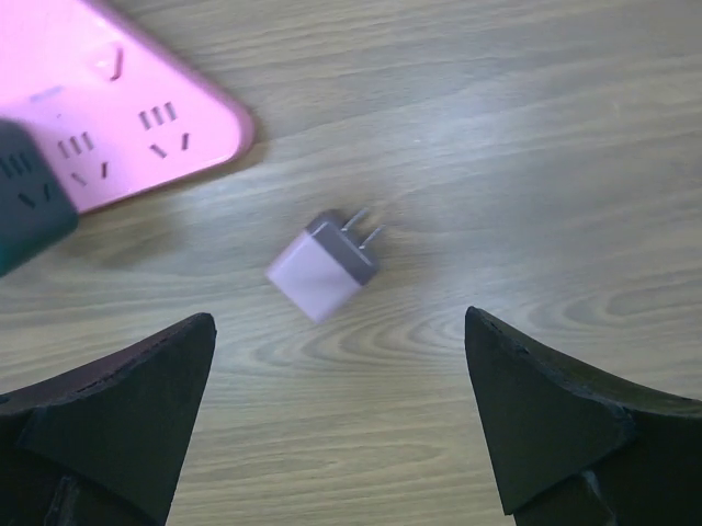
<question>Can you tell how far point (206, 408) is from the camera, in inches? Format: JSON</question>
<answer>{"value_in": 10.1}</answer>
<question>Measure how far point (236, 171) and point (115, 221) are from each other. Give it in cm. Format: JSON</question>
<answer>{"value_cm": 7.4}</answer>
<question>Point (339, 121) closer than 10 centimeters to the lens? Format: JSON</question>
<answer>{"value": false}</answer>
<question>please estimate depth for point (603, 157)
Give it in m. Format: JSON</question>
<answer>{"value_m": 0.229}</answer>
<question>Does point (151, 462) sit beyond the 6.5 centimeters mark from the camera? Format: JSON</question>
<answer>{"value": true}</answer>
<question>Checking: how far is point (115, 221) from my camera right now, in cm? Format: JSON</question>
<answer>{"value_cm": 23.8}</answer>
